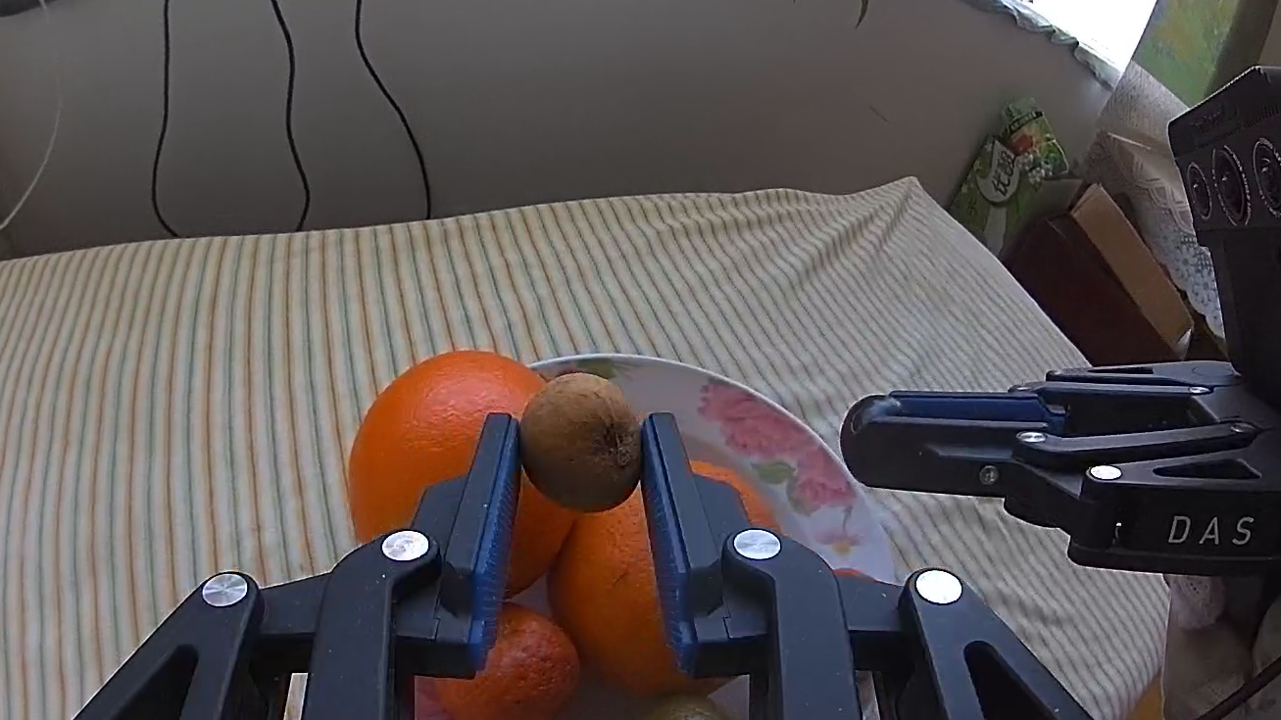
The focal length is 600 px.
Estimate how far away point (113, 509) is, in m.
0.165
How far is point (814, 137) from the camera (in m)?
0.608
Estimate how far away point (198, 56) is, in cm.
33.6
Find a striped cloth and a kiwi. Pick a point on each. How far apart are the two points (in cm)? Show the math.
Striped cloth: pixel (137, 369), depth ≈ 21.2 cm
Kiwi: pixel (578, 422), depth ≈ 11.0 cm
Offset in the image plane ≈ 19.8 cm
Depth offset = 21.2 − 11.0 = 10.2 cm
Straight-line distance = √(offset in the image plane² + depth offset²) = √(19.8² + 10.2²) = 22.3 cm
